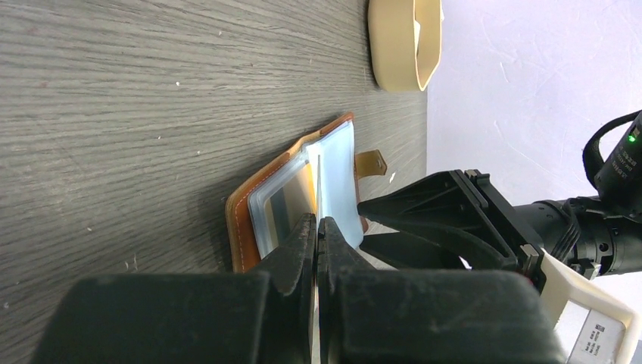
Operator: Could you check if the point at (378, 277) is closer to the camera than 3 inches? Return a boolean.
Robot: true
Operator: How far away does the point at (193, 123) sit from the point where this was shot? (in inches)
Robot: ~4.8 inches
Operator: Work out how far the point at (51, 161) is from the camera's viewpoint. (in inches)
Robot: ~3.3 inches
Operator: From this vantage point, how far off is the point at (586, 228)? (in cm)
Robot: ~21.2 centimetres
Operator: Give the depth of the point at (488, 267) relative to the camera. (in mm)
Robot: ~189 millimetres
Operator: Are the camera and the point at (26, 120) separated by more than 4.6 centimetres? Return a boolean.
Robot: true
